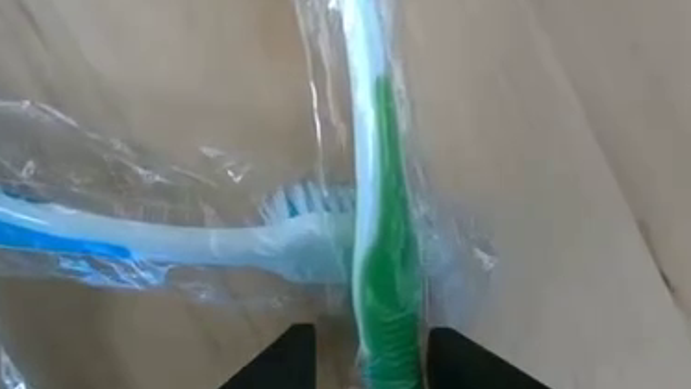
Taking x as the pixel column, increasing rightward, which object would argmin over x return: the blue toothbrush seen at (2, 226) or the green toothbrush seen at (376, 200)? the blue toothbrush
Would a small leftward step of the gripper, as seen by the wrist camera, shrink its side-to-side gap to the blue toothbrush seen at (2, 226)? yes
